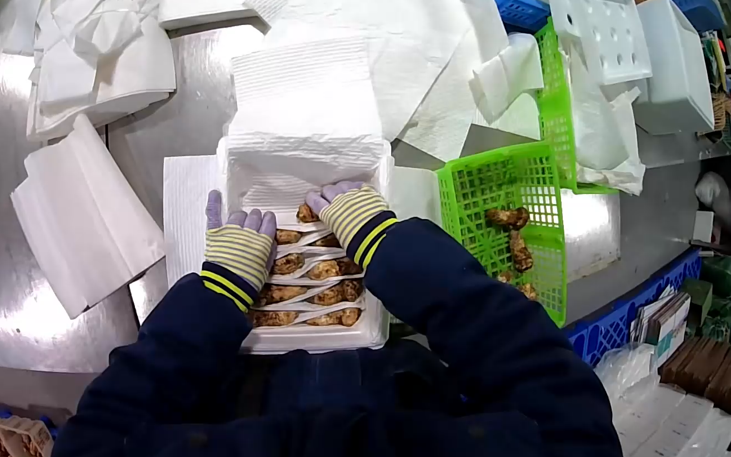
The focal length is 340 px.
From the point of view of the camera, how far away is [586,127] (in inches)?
18.92

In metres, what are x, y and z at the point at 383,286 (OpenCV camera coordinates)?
(0.020, 0.064, 0.377)

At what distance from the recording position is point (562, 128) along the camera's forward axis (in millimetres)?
537

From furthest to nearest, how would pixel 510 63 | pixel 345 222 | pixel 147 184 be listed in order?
pixel 510 63, pixel 147 184, pixel 345 222

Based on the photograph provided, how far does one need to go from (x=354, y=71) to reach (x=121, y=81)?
1.190 ft

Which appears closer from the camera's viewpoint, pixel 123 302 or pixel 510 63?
pixel 123 302

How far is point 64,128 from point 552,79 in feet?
2.959

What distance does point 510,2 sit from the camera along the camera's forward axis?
1.649 ft

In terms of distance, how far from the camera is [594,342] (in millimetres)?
1506

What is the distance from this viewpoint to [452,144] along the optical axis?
57.1cm

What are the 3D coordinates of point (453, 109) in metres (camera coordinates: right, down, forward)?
(0.154, -0.203, 0.552)

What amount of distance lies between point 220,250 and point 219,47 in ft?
1.081

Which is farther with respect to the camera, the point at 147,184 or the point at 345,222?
the point at 147,184

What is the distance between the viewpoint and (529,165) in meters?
0.578

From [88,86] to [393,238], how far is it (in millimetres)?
494

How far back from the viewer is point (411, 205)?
1.838ft

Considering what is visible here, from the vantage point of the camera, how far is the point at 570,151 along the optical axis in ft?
1.740

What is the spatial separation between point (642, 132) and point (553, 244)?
57.7cm

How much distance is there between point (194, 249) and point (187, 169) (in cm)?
12.6

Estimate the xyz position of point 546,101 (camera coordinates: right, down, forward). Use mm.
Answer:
(359, -243, 567)

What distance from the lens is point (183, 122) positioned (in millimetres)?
460

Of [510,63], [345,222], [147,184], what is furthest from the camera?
[510,63]

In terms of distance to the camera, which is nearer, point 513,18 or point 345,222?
point 345,222
